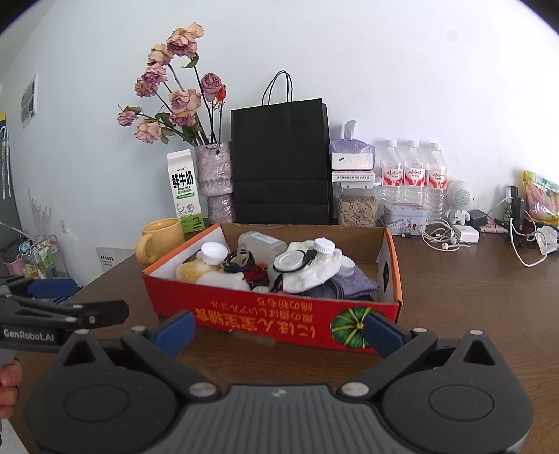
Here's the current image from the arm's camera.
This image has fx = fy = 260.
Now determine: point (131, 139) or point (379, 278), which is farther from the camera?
Point (131, 139).
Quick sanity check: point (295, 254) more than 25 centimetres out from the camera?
Yes.
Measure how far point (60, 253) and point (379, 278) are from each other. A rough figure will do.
Around 197 centimetres.
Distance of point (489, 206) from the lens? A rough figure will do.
Around 58 centimetres.
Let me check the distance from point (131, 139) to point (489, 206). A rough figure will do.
Around 128 centimetres.
